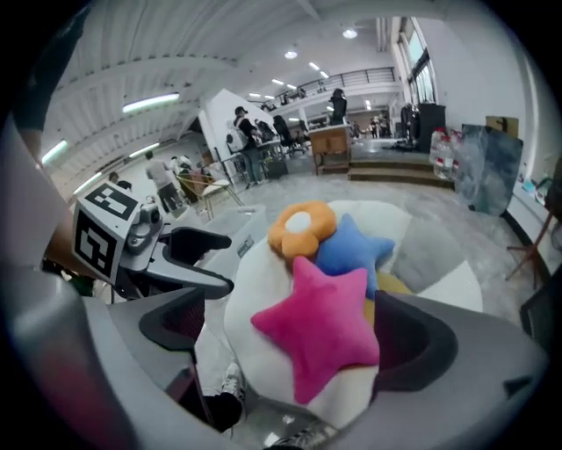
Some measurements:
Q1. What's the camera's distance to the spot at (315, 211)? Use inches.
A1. 19.3

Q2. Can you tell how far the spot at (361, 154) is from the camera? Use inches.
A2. 74.8

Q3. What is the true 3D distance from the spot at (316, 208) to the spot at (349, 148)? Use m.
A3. 1.911

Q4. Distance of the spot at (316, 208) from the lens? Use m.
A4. 0.502

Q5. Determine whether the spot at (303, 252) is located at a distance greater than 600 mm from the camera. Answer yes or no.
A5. No.

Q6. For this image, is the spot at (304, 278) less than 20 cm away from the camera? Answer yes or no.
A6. No.

